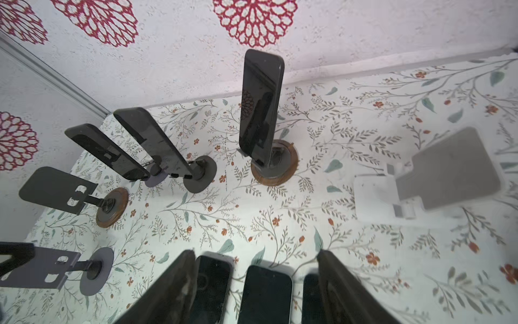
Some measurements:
(1) how far till the fingertips are even with the glossy black slab phone at (85, 134)
Answer in inches. Use a full sentence.
Solution: The gripper's remaining advance to be level with the glossy black slab phone at (85, 134) is 9.6 in.
(2) Give the horizontal offset in the image from the fingertips to the glossy black slab phone at (85, 134). Answer in inches. Use a full sentence.
Solution: The TCP must translate sideways to align with the glossy black slab phone at (85, 134), by 11.8 in left.
